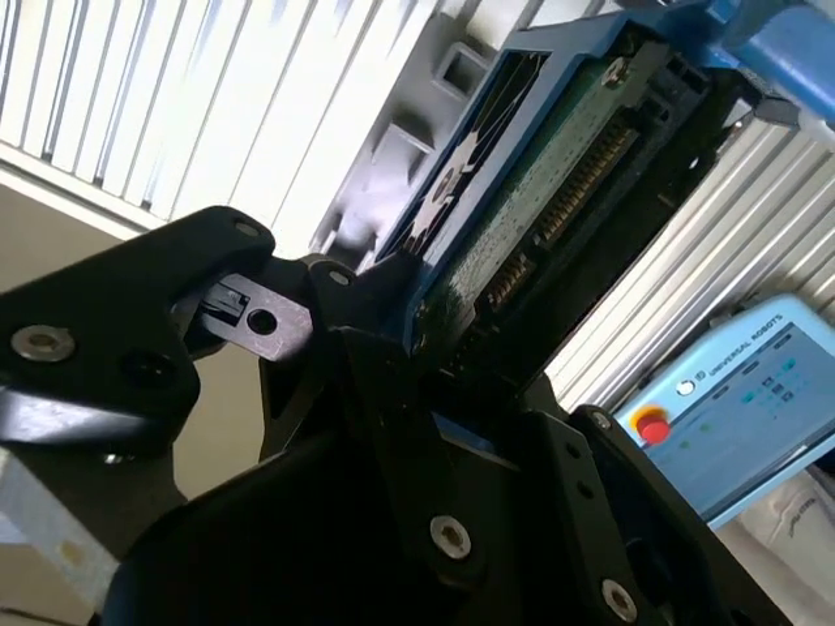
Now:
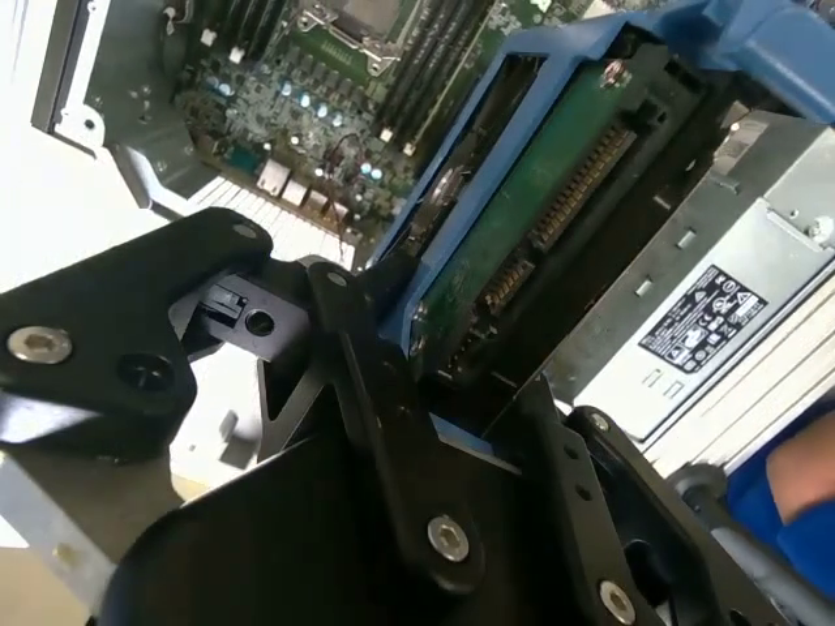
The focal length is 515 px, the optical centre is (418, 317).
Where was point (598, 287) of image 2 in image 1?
on the gripper
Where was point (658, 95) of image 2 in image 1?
moved
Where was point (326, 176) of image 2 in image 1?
out of view
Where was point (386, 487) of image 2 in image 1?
on the gripper
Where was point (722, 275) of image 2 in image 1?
out of view
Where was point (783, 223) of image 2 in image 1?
out of view
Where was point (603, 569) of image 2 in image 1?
on the gripper
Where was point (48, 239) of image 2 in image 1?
out of view
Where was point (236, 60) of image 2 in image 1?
out of view
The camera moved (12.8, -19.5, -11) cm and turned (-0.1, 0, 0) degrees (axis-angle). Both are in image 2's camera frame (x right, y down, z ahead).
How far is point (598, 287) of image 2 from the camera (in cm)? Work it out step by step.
Same point in image 1: it moves with the camera, so can't triangulate
Depth ≈ 10.2 cm
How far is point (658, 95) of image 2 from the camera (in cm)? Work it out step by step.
Same point in image 1: it moved, so can't triangulate
Depth ≈ 9.1 cm
